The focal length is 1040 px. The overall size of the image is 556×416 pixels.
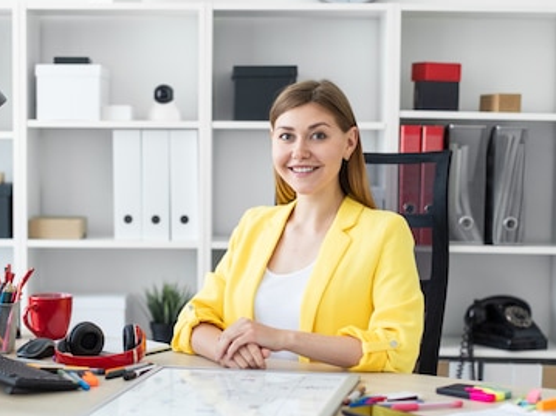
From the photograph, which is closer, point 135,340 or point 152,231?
point 135,340

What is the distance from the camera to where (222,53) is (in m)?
3.85

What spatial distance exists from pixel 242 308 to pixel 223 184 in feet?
5.06

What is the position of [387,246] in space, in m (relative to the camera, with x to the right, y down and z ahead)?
(0.24, 0.09, 2.32)

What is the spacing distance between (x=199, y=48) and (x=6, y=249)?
1047 millimetres

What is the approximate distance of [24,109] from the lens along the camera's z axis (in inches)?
139

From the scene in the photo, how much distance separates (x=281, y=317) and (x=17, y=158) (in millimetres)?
1544

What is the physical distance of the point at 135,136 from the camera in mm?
3605

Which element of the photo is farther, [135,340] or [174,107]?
[174,107]

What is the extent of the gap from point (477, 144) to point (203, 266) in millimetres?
1034

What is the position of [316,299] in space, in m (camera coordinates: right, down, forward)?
(0.08, 0.20, 2.31)

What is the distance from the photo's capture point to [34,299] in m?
2.27

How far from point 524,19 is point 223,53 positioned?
110cm

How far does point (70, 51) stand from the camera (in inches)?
151

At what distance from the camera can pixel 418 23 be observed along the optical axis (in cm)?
387

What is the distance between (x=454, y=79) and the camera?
3682mm

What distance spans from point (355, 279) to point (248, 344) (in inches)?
12.8

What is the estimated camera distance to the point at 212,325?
2342 mm

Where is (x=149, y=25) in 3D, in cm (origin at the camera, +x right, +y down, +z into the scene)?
(-48, -68, 384)

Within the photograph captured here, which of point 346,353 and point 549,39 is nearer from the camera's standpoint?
point 346,353

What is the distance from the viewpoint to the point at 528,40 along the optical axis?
389 cm
